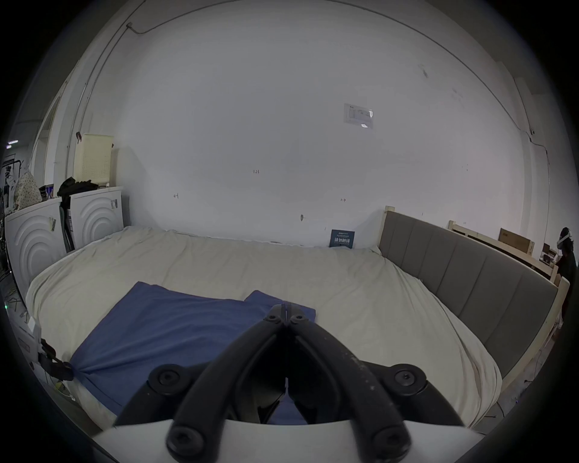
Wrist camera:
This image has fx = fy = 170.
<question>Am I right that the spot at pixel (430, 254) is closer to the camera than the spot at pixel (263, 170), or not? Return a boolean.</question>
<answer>True</answer>
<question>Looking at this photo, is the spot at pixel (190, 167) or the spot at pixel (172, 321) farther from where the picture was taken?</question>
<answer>The spot at pixel (190, 167).</answer>
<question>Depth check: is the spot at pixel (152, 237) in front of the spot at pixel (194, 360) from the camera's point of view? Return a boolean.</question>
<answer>False</answer>
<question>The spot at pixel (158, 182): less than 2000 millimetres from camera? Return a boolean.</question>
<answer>True</answer>
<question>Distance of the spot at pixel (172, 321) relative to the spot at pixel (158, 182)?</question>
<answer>Approximately 1197 millimetres.</answer>
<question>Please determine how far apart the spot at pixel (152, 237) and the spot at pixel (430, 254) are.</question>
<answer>Approximately 1561 millimetres.</answer>
